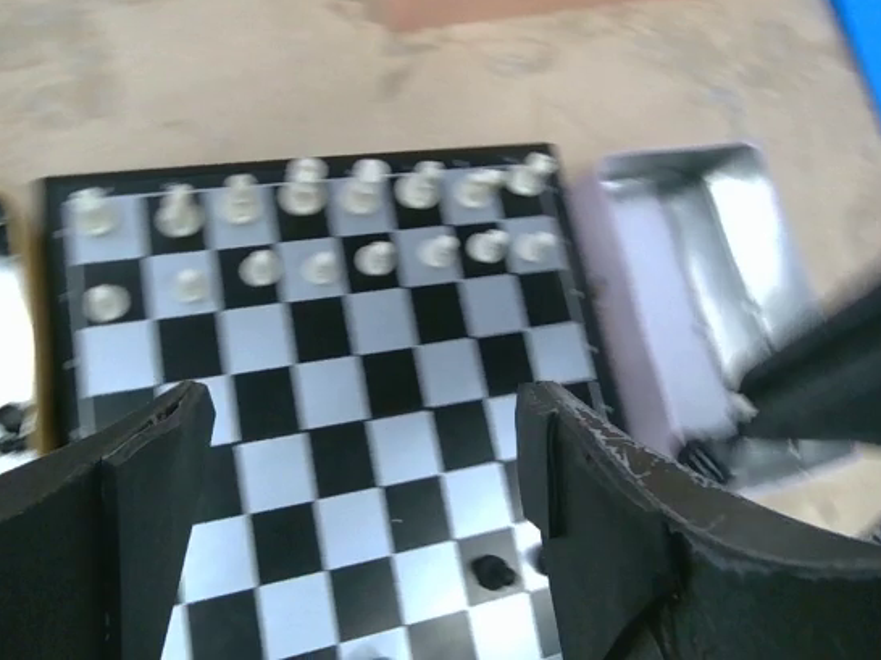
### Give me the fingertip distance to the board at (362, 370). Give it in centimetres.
Something like 20.0 cm.

